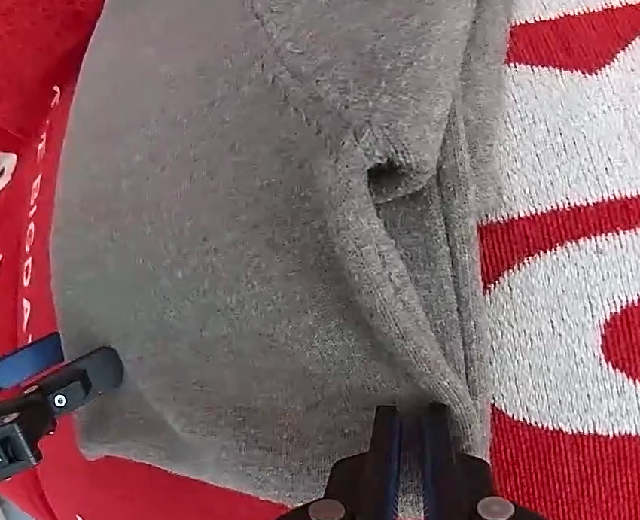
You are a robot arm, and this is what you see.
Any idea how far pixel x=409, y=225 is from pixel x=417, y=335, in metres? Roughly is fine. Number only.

0.03

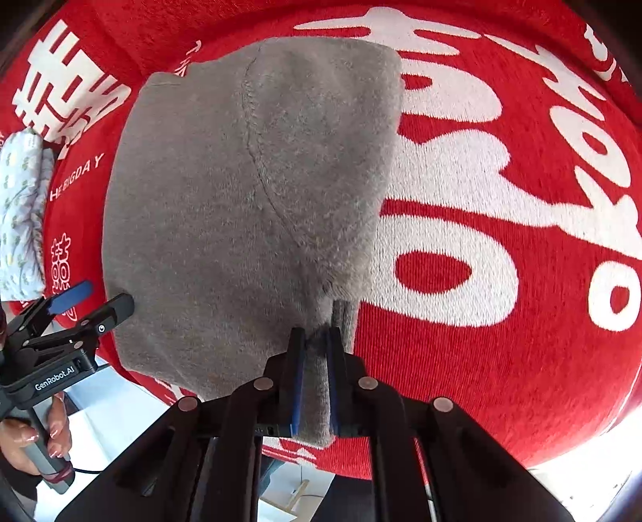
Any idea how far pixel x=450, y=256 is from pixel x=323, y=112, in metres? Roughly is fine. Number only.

0.11

